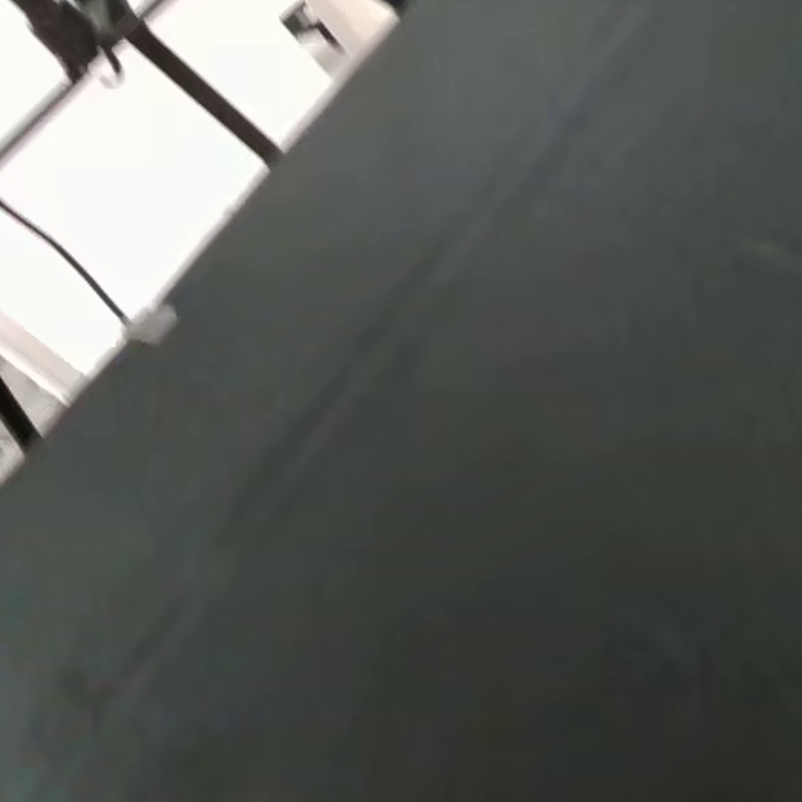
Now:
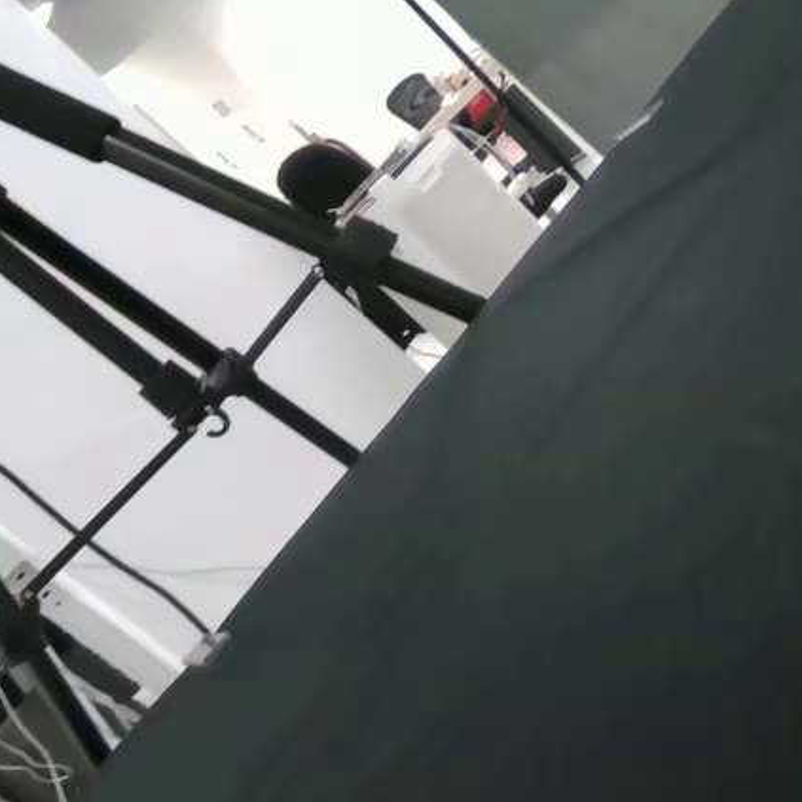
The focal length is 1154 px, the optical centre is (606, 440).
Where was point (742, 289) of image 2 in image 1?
[742, 87]
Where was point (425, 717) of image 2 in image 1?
[455, 440]
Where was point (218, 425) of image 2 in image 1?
[110, 72]
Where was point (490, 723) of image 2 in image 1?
[528, 456]
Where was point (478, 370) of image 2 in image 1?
[431, 85]
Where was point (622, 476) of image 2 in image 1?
[632, 255]
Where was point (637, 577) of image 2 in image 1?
[661, 356]
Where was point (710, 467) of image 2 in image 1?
[724, 269]
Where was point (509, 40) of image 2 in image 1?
out of view
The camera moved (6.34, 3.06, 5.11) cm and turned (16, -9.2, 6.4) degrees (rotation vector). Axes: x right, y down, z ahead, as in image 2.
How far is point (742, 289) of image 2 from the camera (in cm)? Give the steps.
Match in image 1: (742, 87)
Lens distortion: small
With the camera's turn undone = (742, 87) rotated by (-16, 9.2, -6.4) degrees = (903, 392)
Shift in x = 903 - 742 = 161 px
Pixels from centre = 903 - 606 = 297 px
Depth = (focal length · move right - pixels from centre · move ahead) / shift = (1154 · 6.34 - 297 · 5.11) / 161 = (7316.36 - 1517.67) / 161 = 5798.69 / 161 = 36.0 cm
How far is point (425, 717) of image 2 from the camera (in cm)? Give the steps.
Match in image 1: (455, 440)
Lens distortion: small
With the camera's turn undone = (455, 440) rotated by (-16, 9.2, -6.4) degrees = (659, 777)
Shift in x = 659 - 425 = 234 px
Pixels from centre = 659 - 606 = 53 px
Depth = (focal length · move right - pixels from centre · move ahead) / shift = (1154 · 6.34 - 53 · 5.11) / 234 = (7316.36 - 270.83) / 234 = 7045.53 / 234 = 30.1 cm
